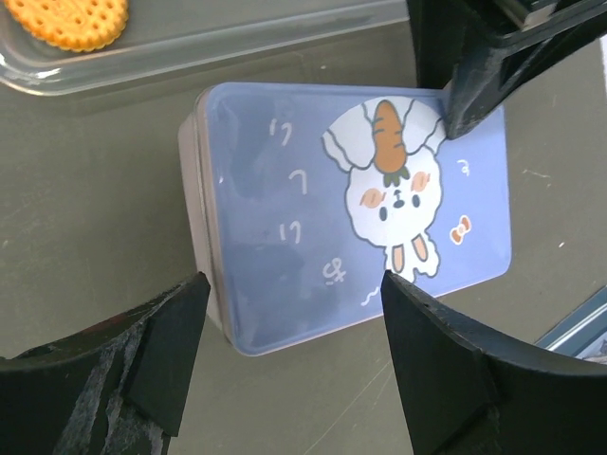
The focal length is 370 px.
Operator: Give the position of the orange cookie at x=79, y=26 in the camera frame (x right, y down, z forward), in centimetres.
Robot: (-9.7, -8.9, 16.0)
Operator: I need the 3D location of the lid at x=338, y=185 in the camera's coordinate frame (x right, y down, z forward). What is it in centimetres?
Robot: (1.7, -2.2, 17.9)
